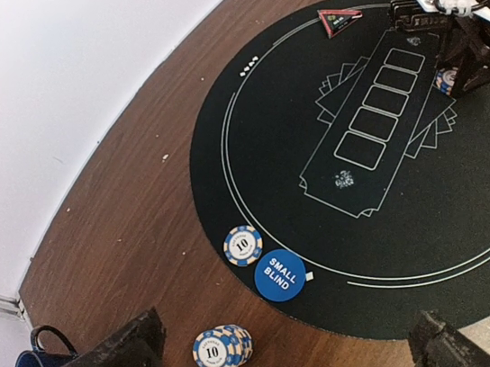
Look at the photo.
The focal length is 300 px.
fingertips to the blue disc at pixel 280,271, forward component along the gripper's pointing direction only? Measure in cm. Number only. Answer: 14.5
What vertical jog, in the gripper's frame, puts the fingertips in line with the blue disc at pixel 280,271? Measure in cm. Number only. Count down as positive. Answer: 10.2
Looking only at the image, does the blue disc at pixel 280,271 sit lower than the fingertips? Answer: no
